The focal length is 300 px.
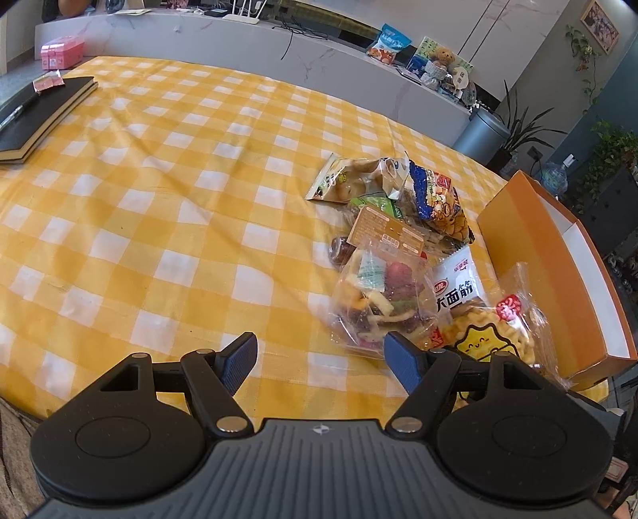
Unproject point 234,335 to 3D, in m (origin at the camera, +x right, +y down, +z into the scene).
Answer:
(-0.061, 0.048, 0.200)

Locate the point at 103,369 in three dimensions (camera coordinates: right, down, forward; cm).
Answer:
(-14.3, 6.8, 14.9)

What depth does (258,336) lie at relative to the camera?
0.207 meters

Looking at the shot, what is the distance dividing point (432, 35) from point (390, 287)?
193.9 cm

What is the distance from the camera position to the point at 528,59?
4.211 ft

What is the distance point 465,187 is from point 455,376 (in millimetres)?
506

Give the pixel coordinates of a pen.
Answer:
(12, 117)

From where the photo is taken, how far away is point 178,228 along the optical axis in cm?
23.1

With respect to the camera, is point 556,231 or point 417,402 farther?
point 556,231

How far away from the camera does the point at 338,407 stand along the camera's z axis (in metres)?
0.197

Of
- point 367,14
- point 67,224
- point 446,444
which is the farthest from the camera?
point 367,14

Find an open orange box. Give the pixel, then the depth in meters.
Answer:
[558,260], 0.267 meters

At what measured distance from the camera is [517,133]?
63.68 inches

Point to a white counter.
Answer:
(279, 48)

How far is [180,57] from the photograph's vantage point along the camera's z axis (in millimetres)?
1264

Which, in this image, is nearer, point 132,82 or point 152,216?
point 152,216

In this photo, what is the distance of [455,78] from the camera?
4.823 ft

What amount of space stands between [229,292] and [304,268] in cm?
7.0

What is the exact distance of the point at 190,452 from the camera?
4.8cm

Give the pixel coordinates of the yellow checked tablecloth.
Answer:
(160, 200)

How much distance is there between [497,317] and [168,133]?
382mm
